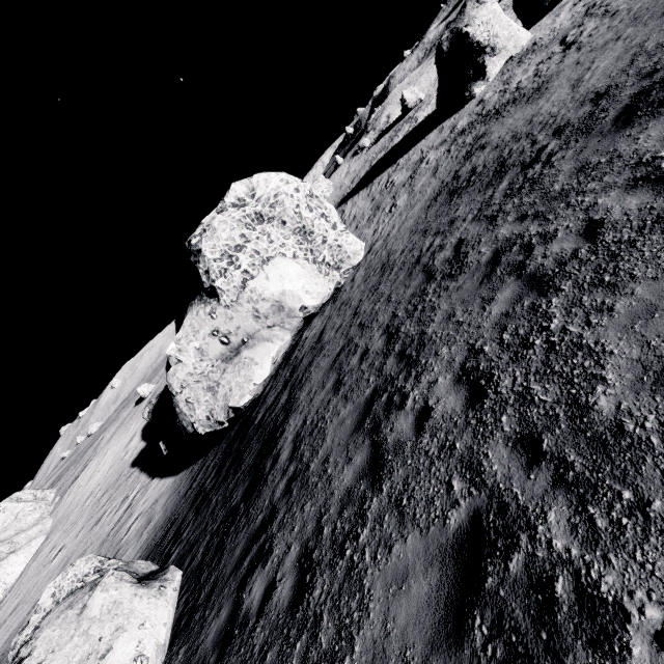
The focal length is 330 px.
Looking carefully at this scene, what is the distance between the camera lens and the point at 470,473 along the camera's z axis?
13.6 ft

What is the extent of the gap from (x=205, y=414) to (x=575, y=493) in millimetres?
16644

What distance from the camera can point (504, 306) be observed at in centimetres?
586

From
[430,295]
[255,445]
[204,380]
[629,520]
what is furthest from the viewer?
[204,380]

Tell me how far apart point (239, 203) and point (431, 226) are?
879 cm

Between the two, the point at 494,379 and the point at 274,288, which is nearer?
the point at 494,379

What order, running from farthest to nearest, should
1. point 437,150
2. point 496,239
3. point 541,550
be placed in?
point 437,150 → point 496,239 → point 541,550

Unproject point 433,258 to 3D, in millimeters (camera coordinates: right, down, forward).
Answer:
(3118, -2255, 10234)

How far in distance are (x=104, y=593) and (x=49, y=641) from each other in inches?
49.6

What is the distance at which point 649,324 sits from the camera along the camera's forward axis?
3.60 meters

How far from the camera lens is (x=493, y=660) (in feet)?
8.99

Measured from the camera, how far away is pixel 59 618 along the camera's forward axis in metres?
7.93

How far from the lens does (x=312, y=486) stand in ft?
23.1

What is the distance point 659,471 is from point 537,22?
33.9m

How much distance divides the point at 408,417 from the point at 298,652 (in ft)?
11.9

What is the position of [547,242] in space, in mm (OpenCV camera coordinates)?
(3979, -1659, 6137)

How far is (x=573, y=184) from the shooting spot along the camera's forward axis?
6.78 m

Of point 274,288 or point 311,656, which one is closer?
point 311,656

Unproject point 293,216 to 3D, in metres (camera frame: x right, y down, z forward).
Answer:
(-1.85, -5.49, 15.75)

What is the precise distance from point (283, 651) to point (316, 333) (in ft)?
40.1

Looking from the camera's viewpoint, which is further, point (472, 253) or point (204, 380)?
point (204, 380)

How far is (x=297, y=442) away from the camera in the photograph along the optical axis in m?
9.41

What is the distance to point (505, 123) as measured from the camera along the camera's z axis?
13984 millimetres
